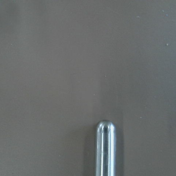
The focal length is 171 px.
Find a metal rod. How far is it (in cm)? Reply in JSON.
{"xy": [106, 148], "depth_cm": 19.1}
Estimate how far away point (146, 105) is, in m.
0.21
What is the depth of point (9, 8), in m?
0.23
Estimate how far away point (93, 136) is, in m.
0.21
